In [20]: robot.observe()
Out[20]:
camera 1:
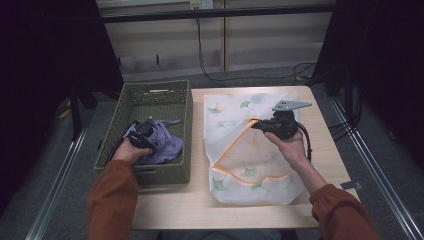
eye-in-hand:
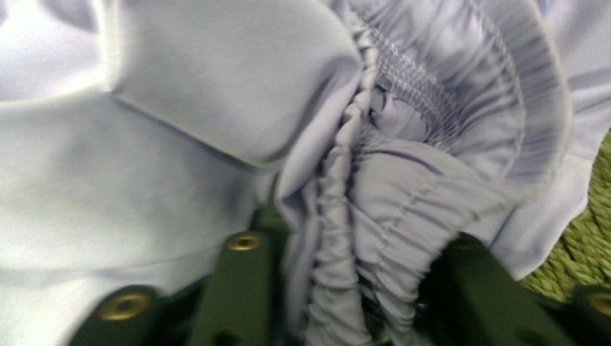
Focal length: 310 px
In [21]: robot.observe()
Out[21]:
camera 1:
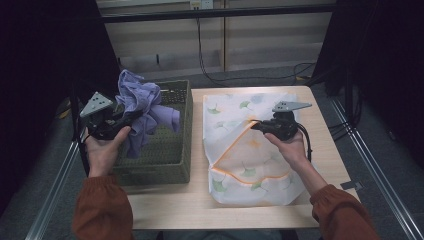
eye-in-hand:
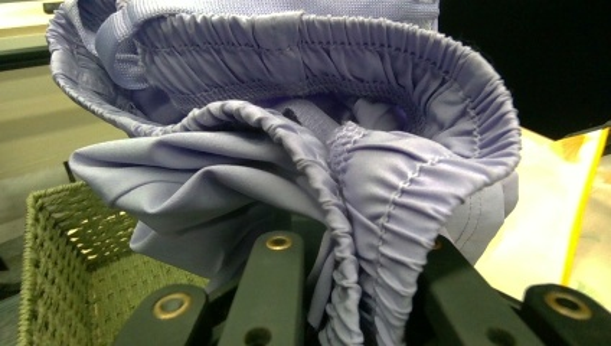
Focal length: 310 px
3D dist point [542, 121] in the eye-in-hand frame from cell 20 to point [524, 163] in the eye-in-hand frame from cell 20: 11 millimeters
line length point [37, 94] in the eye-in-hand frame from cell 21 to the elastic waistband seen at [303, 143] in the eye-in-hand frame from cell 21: 1375 millimeters
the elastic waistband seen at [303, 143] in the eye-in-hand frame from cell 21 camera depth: 78 millimeters
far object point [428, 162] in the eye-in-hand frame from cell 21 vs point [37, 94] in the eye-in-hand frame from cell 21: Point [37, 94] in the eye-in-hand frame from cell 21
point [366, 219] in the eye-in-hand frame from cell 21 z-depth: 68 millimeters
